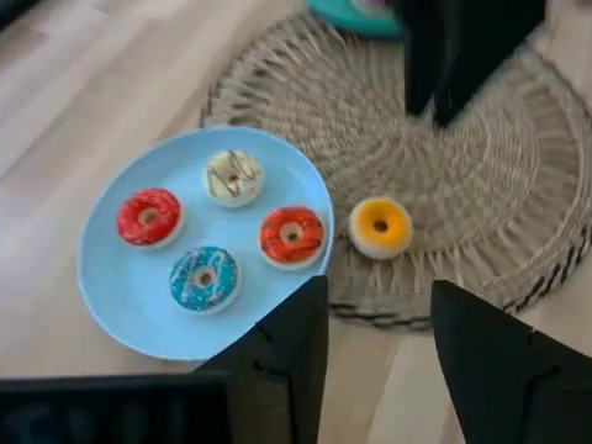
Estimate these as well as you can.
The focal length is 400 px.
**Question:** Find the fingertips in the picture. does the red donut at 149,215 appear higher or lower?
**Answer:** higher

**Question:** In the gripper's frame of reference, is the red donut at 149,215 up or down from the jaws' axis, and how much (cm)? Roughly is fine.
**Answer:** down: 4

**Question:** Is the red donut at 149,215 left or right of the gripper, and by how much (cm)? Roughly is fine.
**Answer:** left: 17

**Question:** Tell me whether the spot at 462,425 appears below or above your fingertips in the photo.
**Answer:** below

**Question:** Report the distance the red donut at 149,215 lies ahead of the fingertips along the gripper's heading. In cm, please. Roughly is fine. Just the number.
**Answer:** 20

